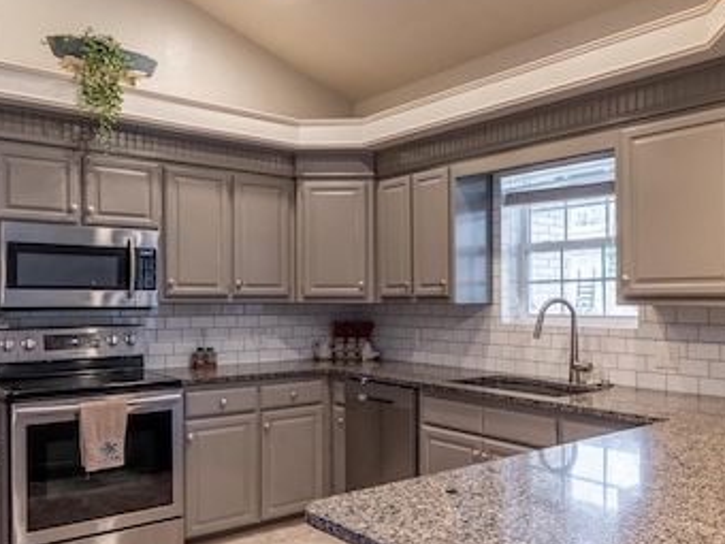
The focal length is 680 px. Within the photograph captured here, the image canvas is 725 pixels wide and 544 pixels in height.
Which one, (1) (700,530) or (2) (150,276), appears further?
(2) (150,276)

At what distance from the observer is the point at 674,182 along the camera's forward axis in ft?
8.90

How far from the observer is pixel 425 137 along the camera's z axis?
4.04 metres

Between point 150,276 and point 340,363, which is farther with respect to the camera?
point 340,363

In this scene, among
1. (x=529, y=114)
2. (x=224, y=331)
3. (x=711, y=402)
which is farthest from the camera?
(x=224, y=331)

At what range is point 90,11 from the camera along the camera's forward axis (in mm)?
4143

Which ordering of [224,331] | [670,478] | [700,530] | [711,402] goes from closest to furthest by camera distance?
[700,530], [670,478], [711,402], [224,331]

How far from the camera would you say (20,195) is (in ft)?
11.7

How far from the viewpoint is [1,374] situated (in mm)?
3652

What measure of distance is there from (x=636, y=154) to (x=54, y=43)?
9.24 feet

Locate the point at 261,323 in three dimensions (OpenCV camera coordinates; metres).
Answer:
(-0.67, 0.36, 4.67)

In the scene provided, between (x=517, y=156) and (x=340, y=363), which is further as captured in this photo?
(x=340, y=363)

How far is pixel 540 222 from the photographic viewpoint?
3.88 m

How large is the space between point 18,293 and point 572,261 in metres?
2.83

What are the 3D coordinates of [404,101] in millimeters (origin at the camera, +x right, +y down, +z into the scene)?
(301, -1145, 4661)

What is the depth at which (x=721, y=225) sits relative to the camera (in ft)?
8.33

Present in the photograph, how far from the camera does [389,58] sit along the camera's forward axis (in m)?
4.34

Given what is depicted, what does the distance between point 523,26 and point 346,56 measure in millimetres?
1279

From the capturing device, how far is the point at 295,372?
13.3ft

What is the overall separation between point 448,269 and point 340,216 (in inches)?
35.6

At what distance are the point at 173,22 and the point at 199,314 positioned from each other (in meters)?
1.81

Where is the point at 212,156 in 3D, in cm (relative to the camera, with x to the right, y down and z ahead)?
(-87, -67, 418)

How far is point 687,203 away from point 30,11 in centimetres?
353
